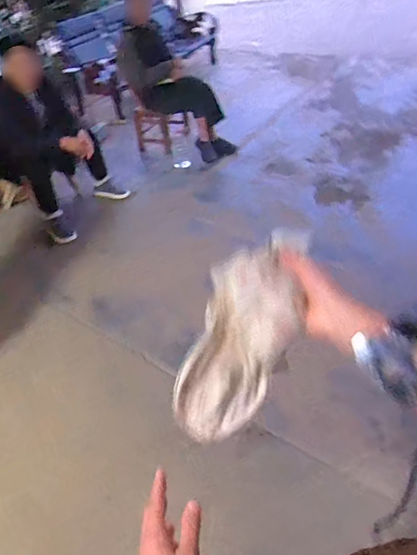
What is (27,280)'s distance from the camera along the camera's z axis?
2411mm

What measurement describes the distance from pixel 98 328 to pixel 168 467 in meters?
0.70

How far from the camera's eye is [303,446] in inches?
57.44

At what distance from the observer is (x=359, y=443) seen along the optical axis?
1391 mm

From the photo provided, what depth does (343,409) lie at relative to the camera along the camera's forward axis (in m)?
1.41

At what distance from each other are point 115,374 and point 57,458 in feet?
1.25

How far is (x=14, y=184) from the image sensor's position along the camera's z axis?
2462 millimetres

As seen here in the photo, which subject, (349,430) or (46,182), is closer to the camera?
(349,430)

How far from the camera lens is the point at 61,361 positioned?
5.837 feet

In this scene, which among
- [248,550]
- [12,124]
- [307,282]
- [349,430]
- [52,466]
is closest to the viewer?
[307,282]

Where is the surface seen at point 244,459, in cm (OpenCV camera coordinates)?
(12.6, 64.7, 144.7)

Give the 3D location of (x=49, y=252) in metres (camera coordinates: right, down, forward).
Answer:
(-0.945, -0.148, 2.425)

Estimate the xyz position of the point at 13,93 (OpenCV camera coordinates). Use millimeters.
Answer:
(-1040, -980, 2170)

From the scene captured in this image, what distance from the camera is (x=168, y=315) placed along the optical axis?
1887mm

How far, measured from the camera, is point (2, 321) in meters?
2.36

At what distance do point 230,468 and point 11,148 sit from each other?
2.06 meters

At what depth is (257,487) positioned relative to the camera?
1346mm

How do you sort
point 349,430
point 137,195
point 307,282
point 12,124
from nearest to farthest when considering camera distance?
point 307,282
point 349,430
point 12,124
point 137,195

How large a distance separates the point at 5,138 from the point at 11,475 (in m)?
1.76

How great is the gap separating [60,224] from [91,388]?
111.6 cm

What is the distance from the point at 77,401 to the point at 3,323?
3.229 ft

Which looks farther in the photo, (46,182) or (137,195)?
(137,195)

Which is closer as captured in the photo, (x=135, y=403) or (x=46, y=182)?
(x=135, y=403)
